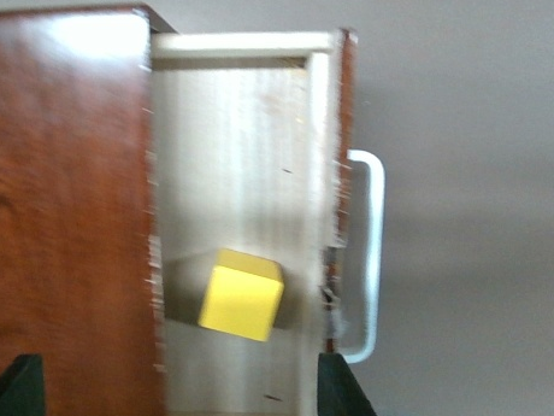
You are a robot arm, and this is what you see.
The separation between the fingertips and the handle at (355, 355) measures 0.247 m.
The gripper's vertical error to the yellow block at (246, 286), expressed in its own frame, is 0.023 m down.
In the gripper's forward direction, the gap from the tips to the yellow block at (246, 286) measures 0.170 m.
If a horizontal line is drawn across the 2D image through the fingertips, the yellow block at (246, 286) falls above it.
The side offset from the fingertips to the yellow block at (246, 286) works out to 0.035 m right.
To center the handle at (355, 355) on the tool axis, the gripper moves 0.124 m right and 0.086 m down.
